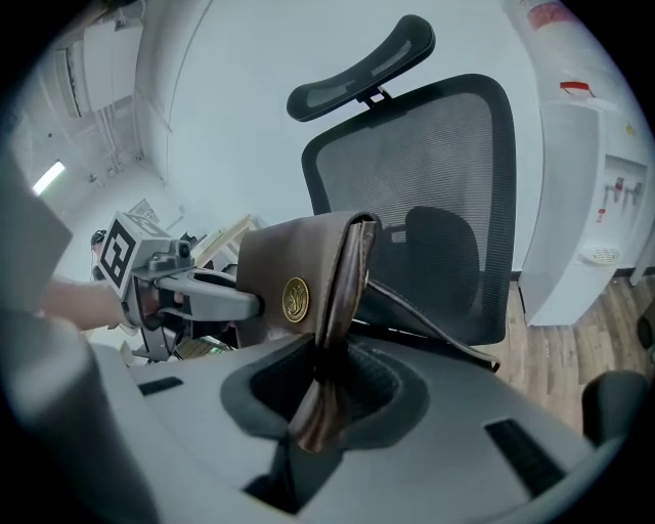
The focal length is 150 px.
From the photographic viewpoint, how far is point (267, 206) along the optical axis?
1019mm

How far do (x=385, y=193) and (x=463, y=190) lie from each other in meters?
0.15

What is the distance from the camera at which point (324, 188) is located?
16.97 inches

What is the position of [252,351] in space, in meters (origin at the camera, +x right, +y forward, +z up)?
(-0.040, 0.069, -0.048)

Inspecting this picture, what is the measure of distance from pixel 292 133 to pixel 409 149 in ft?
1.97

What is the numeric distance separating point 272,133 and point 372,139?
60.8 centimetres

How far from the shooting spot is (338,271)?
0.09 m

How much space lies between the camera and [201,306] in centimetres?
11.6

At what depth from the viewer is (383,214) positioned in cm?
31.3

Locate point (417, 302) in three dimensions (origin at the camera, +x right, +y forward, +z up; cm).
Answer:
(19.1, 29.7, -9.2)

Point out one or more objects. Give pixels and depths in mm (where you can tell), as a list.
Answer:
- bag [291,271]
- chair [431,194]: 241 mm

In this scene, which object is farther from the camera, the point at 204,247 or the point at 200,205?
the point at 200,205

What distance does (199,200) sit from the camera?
4.837 ft

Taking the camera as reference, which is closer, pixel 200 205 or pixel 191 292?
pixel 191 292

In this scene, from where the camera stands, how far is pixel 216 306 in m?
0.12

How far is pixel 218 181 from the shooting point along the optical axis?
3.537 ft

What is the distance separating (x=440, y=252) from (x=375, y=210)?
0.16 m

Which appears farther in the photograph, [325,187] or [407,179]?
[325,187]
